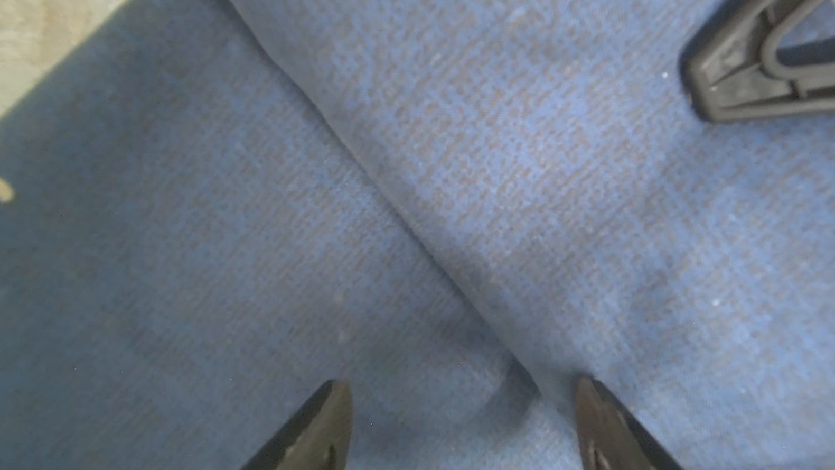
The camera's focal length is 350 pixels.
Operator: How far does the fold ridge located at (x=412, y=210) sit to either side of the jaws? Use a full sentence.
Robot: The lateral offset of the fold ridge located at (x=412, y=210) from the gripper fingertips is 1.5 cm left.
Operator: Distance the end effector must still advance to draw even with the fold ridge located at (x=412, y=210)? Use a full sentence.
Robot: Projected onto the approach axis, the distance from the fingertips to the fold ridge located at (x=412, y=210) comes to 1.7 cm.
